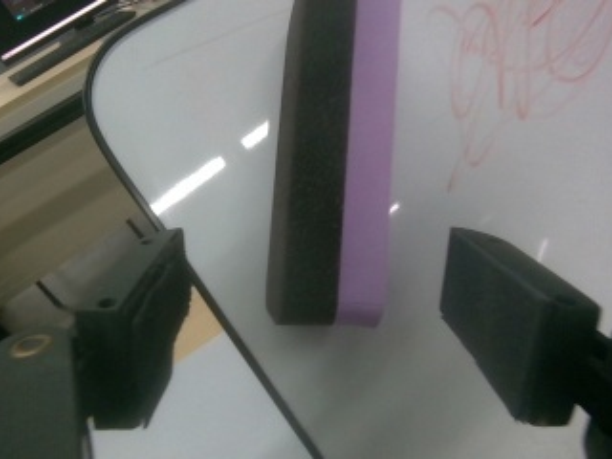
What is the distance between the spot at (x=349, y=81) and the spot at (x=469, y=69), measured point to point? Report lengths in cm. 8.2
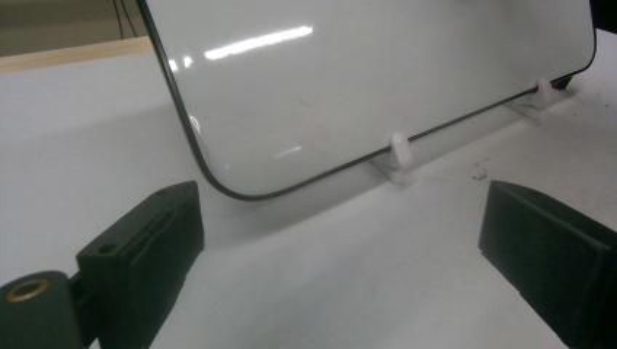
What is the distance between the spot at (x=392, y=23) and the spot at (x=377, y=223), measured point to point? Report lengths in cm. 12.8
